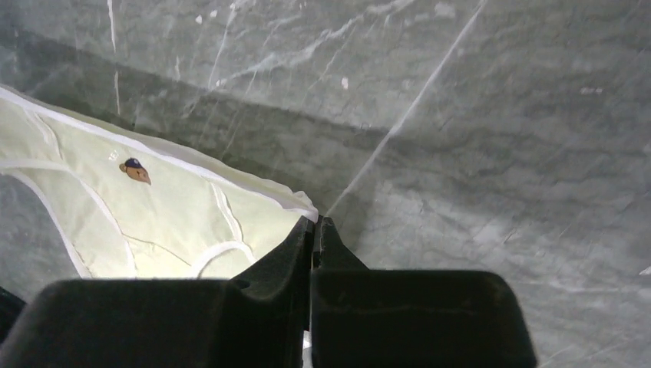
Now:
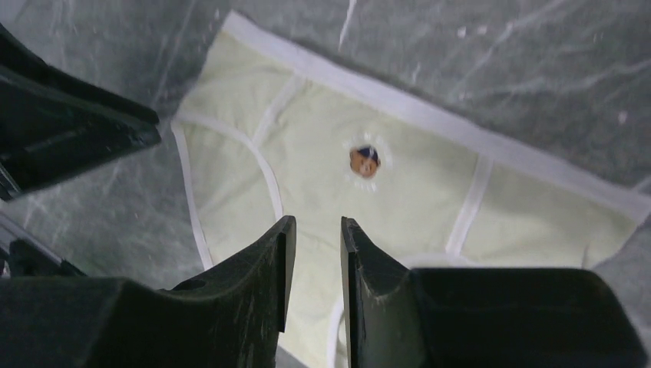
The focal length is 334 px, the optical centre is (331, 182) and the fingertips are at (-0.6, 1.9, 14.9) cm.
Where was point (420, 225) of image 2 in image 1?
[206, 221]
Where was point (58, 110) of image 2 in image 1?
out of view
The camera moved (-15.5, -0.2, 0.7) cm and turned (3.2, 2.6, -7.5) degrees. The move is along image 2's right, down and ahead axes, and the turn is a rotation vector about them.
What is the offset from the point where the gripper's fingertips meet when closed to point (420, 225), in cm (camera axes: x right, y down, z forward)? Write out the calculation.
Same point in image 1: (206, 221)
Lens distortion: small
Without the rotation = (206, 221) rotated by (-3.2, -2.6, 7.5) degrees = (182, 223)
Disparity in x = 182 - 420 = -238 px
Pixels from centre = 182 - 331 = -149 px
Depth = (focal length * move right - pixels from centre * move ahead) / disparity = (334 * (-15.5) - (-149) * 0.7) / (-238) = (-5177 - (-104.3)) / (-238) = -5072.7 / (-238) = 21.3 cm
Right of the camera = (x - centre x) * depth / focal length = (420 - 331) * 21.3 / 334 = 5.7 cm
Down from the camera = (y - centre y) * depth / focal length = (225 - 182) * 21.3 / 334 = 2.7 cm
From the fingertips = (right, down, depth) - fingertips = (5.7, 2.7, 21.3) - (-0.6, 1.9, 14.9) = (6.3, 0.8, 6.4) cm
Would closing now pinch that exact spot? no
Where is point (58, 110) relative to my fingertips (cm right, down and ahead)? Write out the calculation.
Same point in image 1: out of view, so can't triangulate
Depth by eye ≈ 19.2 cm
Right of the camera ≈ -15.9 cm
Down from the camera ≈ -4.2 cm
From the fingertips = (right, down, depth) - fingertips = (-15.9, -4.2, 19.2) - (-0.6, 1.9, 14.9) = (-15.3, -6.1, 4.3) cm
Would closing now pinch that exact spot? no
